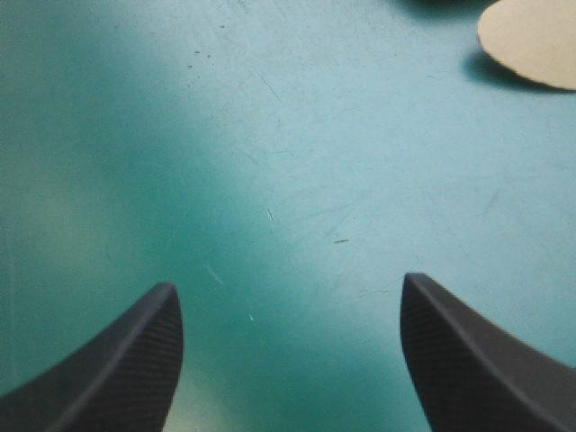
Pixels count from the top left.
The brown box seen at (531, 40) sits 29.0 cm from the gripper's fingertips.
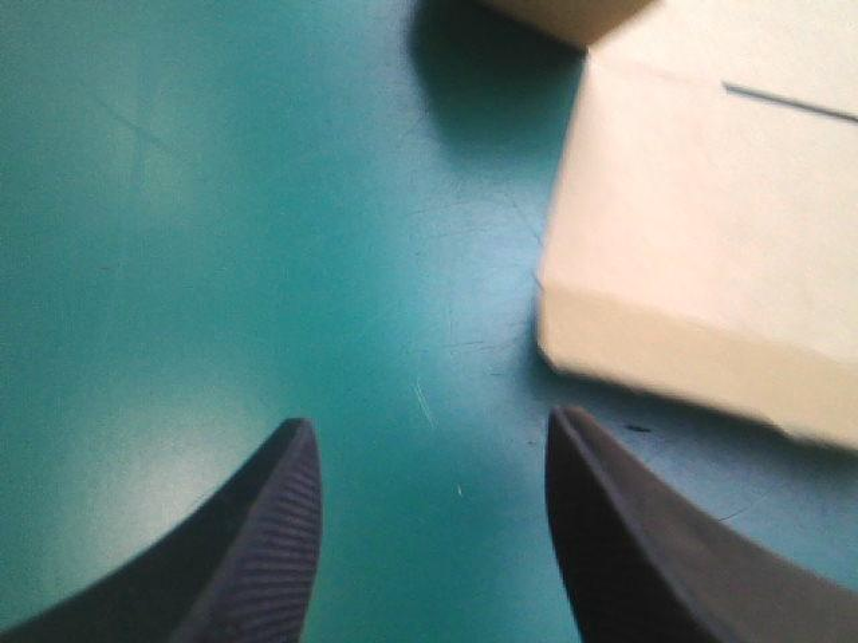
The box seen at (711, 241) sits 21.1 cm from the gripper's fingertips.
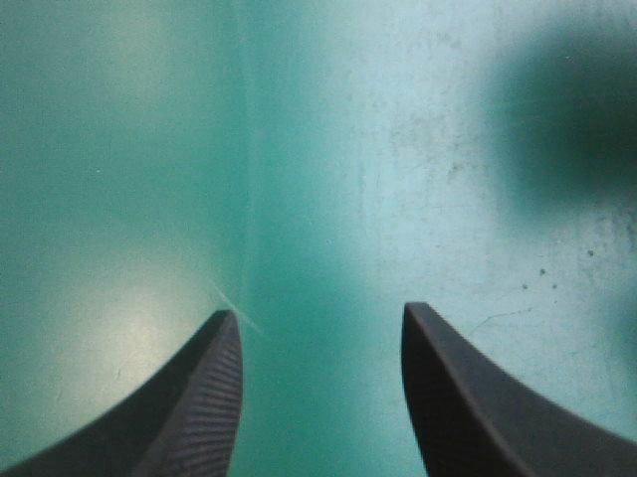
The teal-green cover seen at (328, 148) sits 20.1 cm from the gripper's fingertips.
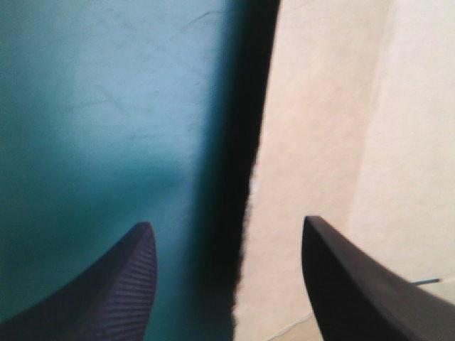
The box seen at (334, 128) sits 11.6 cm from the gripper's fingertips.
